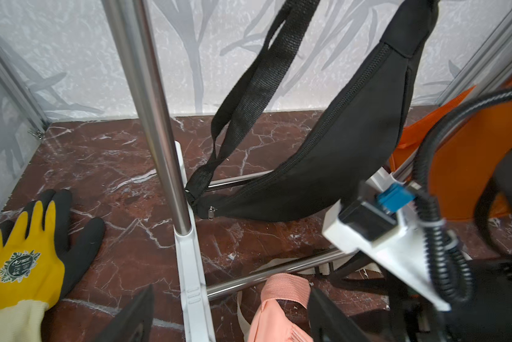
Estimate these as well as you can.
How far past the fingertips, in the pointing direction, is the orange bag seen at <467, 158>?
19.8 cm.

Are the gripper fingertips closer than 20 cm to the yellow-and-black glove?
No.

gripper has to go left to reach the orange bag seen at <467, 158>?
No.

